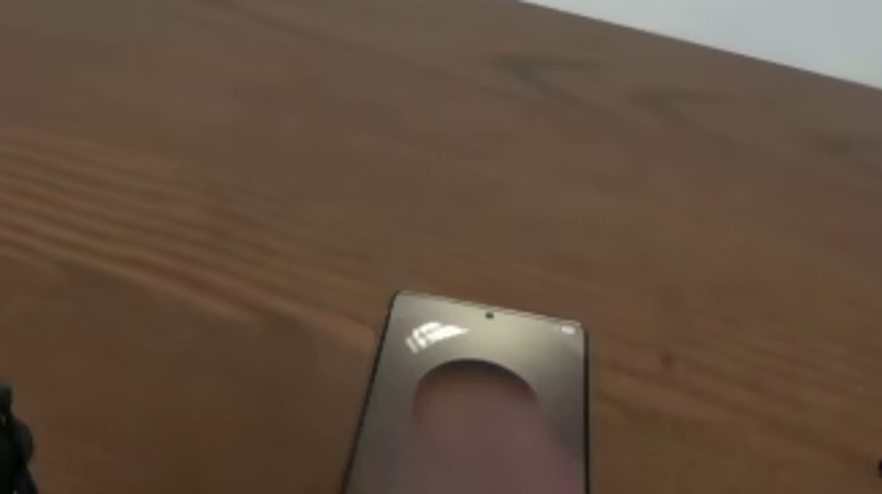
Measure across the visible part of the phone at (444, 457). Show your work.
Real size ~ 7.7 cm
Edges: (351, 457), (587, 457)
Size in pixels = 587 - 351 = 236 px
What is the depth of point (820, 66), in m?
0.62
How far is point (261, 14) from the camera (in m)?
0.52
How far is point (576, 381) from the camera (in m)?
0.31
